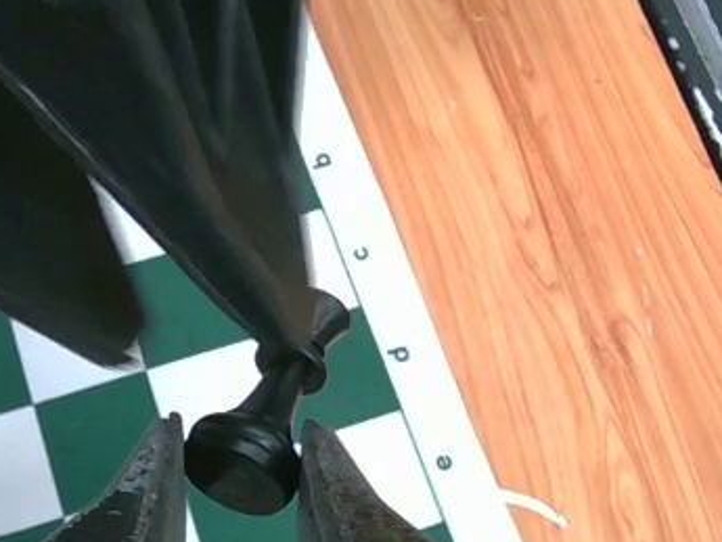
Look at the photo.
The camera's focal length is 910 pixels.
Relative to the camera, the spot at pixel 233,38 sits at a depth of 11.9 cm.
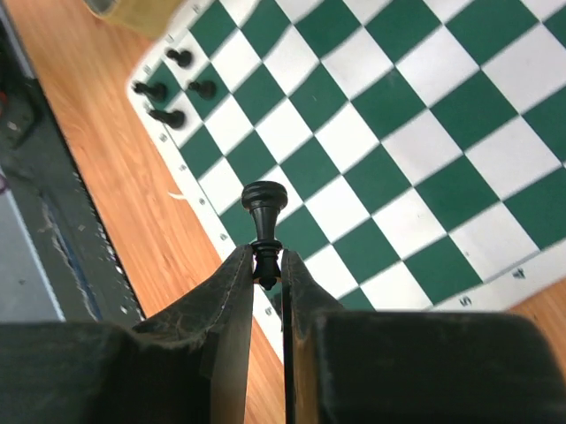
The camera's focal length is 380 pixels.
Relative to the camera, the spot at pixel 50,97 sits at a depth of 42.8 cm.
